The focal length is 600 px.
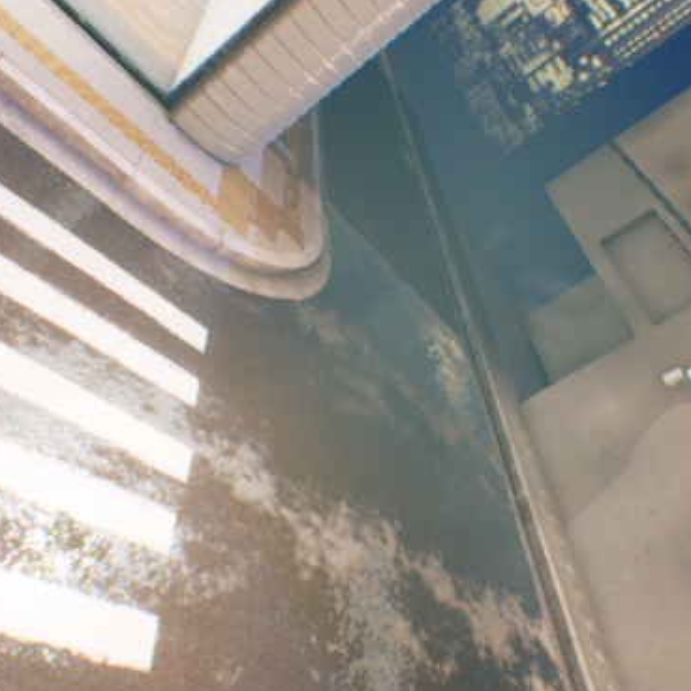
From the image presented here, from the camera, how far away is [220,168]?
27.2 ft

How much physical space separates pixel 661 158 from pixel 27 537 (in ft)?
57.9

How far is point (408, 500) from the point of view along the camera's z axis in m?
7.82

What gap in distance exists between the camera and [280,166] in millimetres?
10159

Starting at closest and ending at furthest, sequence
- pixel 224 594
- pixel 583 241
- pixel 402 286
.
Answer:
pixel 224 594 → pixel 402 286 → pixel 583 241

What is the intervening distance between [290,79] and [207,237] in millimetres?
2226

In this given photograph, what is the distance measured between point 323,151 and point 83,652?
1150 centimetres

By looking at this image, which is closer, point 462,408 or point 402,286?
point 462,408

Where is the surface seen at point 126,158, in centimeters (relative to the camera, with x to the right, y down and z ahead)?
(-217, -191, 663)

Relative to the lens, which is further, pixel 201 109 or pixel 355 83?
pixel 355 83

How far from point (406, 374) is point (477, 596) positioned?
3776 mm

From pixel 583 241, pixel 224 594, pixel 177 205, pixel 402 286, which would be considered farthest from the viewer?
pixel 583 241

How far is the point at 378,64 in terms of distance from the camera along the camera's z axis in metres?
29.4

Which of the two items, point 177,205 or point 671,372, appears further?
point 671,372

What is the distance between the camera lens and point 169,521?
4.74 meters

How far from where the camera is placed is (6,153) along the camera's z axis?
5.63m

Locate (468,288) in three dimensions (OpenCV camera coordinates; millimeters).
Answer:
(3690, -1669, 17285)

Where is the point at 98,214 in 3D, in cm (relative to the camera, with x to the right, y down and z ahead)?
(-225, -122, 612)

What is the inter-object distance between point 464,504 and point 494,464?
2.40 meters

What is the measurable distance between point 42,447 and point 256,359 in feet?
9.17

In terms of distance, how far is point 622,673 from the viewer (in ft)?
32.0

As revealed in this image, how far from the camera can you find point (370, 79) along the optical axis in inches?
977

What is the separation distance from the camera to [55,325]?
497 cm
